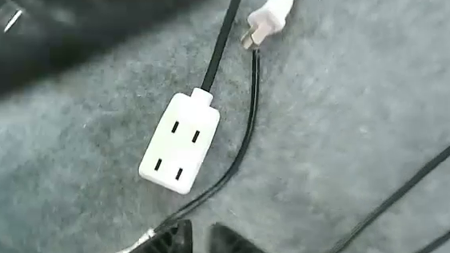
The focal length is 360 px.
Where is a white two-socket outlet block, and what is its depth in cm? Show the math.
Position in the image: (180, 143)
Edge pixels: (161, 185), (203, 91)
Apparent size = √((203 - 161)² + (185 - 91)²) = 103 px
True size ≈ 5.7 cm
Distance = focal length · true size / apparent size = 360 · 5.7 / 103 = 19.9 cm
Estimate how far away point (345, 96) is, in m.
0.209
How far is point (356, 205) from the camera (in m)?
0.213
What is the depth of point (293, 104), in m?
0.208
